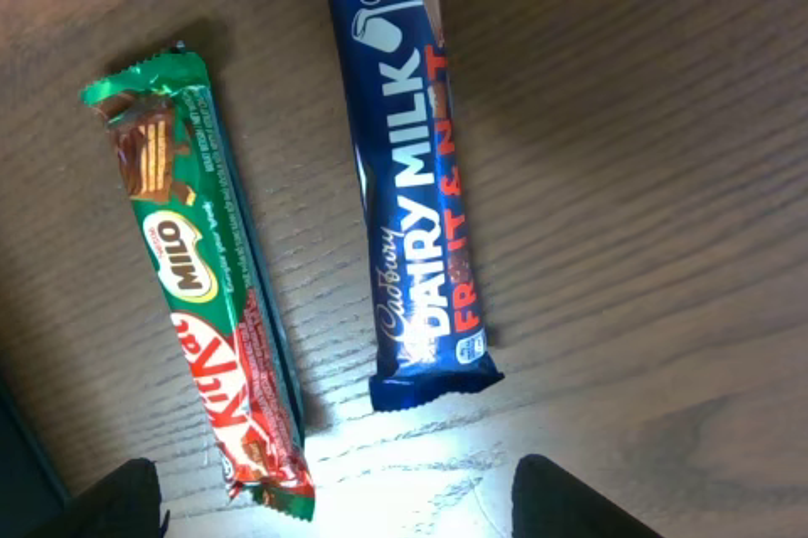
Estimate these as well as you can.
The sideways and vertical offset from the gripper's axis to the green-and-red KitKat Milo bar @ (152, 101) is 4.7 centimeters left and 5.9 centimeters up.
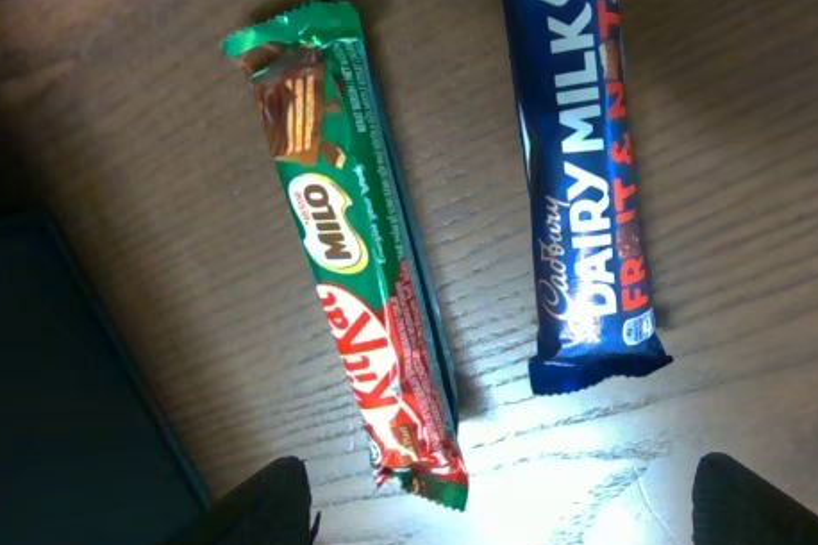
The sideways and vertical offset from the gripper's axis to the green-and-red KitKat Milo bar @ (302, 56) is 4.7 centimeters left and 6.4 centimeters up.
